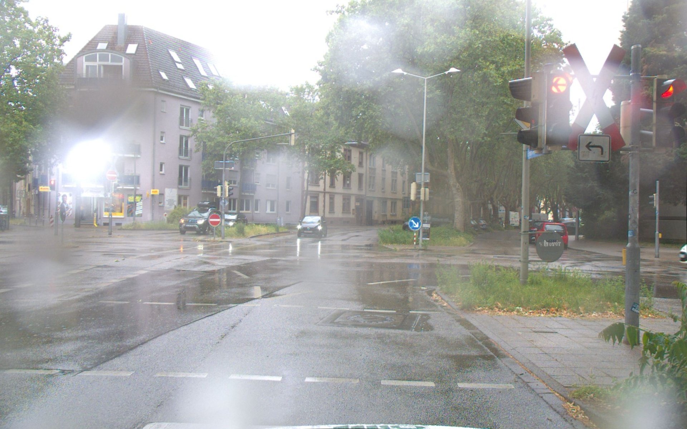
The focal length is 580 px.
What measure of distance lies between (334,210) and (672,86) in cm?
7307

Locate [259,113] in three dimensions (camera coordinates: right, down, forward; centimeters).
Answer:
(-810, -844, 5242)

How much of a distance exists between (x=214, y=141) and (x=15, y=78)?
17263 mm

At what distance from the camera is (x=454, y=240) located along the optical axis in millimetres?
32069

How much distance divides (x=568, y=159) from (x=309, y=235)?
33131mm

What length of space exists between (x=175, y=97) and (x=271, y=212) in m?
18.2

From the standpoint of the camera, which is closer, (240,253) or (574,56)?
(574,56)

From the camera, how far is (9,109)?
3416 centimetres

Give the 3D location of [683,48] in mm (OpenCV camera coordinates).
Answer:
(3869, -1791, 6685)

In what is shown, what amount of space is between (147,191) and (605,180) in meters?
38.5

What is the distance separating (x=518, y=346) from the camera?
6828 millimetres

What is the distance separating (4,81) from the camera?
34.3 m

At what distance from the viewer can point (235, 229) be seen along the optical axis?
36.1 metres

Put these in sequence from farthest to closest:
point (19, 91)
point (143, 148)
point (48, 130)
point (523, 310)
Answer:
point (143, 148) → point (48, 130) → point (19, 91) → point (523, 310)

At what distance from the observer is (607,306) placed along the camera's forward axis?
9.40 meters

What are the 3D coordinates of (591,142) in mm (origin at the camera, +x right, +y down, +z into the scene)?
(2941, -798, 7008)

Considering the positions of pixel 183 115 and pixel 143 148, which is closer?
pixel 143 148

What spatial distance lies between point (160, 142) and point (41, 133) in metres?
19.6

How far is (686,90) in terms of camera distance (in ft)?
22.5

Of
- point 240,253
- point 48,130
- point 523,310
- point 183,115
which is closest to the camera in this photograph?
point 523,310

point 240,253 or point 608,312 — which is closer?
point 608,312

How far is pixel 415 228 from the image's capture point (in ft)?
90.8

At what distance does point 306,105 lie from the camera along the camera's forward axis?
62.6m
